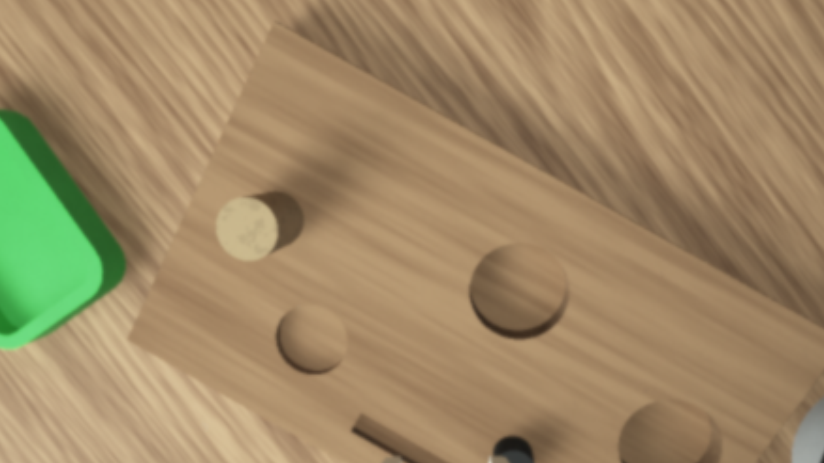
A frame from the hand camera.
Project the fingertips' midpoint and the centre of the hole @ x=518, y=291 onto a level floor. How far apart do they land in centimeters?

2.8 cm.

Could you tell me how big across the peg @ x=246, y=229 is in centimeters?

1.9 cm.

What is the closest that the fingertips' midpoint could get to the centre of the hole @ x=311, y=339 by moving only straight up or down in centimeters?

5.1 cm.

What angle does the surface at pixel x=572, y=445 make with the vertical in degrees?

90 deg.

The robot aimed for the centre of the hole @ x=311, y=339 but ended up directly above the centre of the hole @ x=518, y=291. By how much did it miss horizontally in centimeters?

7.3 cm.

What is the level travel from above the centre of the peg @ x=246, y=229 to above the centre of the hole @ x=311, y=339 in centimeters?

4.3 cm.

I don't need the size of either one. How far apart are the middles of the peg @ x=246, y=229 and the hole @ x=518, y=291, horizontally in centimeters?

8.4 cm.

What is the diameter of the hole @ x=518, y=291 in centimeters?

3.3 cm.

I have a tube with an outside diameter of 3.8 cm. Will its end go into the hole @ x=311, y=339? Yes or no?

No.

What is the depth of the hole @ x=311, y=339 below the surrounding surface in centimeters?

0.4 cm.

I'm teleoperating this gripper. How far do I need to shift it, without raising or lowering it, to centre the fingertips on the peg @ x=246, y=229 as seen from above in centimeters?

7.6 cm.

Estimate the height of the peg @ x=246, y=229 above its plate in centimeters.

2.3 cm.

